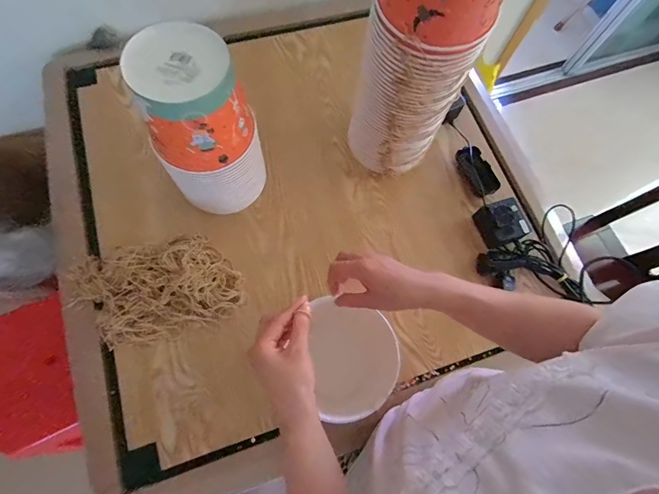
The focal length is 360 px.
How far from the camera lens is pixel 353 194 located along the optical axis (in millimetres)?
709

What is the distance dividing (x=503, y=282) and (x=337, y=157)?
40.0 centimetres

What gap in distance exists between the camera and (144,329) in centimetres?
58.2

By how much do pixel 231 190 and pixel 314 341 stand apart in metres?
0.307

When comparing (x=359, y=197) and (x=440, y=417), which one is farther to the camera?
(x=359, y=197)

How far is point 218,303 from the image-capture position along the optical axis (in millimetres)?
603

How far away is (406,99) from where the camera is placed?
0.524m

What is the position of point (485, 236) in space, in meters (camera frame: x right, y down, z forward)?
(0.296, -0.020, 0.676)

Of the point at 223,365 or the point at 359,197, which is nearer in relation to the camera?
the point at 223,365

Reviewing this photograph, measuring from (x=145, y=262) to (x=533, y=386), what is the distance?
22.32 inches

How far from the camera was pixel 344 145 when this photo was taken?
2.440 feet

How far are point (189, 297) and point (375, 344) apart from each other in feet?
1.070

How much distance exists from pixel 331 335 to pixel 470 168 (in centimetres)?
42.8

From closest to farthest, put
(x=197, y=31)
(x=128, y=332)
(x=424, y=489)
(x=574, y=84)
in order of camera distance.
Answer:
(x=424, y=489), (x=197, y=31), (x=128, y=332), (x=574, y=84)

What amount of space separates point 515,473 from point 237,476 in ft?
1.537

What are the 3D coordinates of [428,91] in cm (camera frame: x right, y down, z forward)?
(14.0, -21.9, 50.4)

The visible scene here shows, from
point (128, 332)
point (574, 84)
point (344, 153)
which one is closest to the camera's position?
point (128, 332)

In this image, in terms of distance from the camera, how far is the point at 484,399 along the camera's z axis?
34.0 cm

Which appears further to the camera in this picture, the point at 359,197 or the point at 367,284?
the point at 359,197

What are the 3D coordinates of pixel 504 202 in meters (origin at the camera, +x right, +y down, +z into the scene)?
(0.324, -0.083, 0.659)

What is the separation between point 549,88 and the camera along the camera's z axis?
186.6 centimetres

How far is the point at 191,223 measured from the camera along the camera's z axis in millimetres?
715

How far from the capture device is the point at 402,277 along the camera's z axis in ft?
1.395
